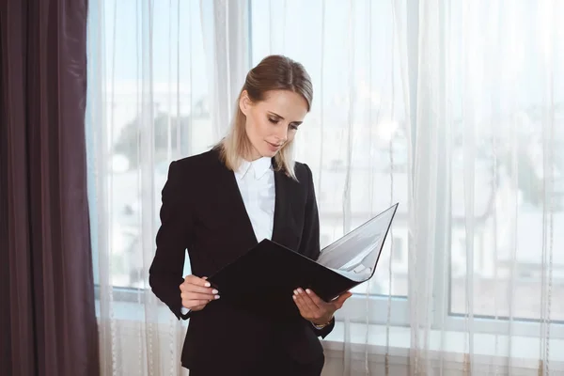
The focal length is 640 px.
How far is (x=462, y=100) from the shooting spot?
182 cm

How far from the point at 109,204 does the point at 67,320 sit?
42 cm

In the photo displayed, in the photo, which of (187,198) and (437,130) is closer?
(187,198)

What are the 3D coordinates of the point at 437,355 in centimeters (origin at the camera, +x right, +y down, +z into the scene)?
(46, 50, 191)

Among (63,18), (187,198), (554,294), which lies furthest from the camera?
(63,18)

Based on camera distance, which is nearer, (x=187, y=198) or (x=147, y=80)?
(x=187, y=198)

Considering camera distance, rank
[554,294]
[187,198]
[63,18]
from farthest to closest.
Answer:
[63,18], [554,294], [187,198]

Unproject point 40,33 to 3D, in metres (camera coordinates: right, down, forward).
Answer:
(-0.81, -0.52, 2.17)

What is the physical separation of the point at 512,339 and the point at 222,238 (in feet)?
3.19

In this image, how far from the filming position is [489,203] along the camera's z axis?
6.03 feet

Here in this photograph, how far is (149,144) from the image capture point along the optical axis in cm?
216

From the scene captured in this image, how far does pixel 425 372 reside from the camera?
6.23 feet

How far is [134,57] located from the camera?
219cm

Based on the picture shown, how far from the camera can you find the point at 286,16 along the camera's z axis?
1.98 metres

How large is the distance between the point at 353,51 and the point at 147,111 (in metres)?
0.72

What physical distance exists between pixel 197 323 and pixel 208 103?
88 centimetres

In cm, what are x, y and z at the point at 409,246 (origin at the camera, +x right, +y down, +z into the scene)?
(38, 17, 190)

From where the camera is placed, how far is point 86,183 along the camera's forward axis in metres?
2.22

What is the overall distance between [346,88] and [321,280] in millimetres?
913

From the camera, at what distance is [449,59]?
183 cm

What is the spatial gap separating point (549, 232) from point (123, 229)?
4.50 feet

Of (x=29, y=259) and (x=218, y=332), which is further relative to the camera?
(x=29, y=259)

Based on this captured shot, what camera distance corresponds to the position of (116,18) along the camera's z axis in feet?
7.13
